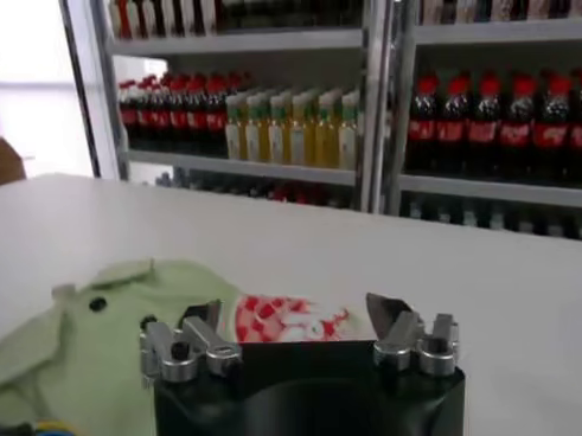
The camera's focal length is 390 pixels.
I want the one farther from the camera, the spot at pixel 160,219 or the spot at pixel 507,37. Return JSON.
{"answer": "spot at pixel 507,37"}
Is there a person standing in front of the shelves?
No, nobody is there.
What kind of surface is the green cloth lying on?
A plain white tabletop or counter.
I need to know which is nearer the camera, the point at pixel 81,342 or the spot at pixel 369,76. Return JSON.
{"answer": "point at pixel 81,342"}
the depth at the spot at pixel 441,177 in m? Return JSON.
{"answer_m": 1.009}
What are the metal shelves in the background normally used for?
They are used for storing and displaying goods such as bottled drinks.
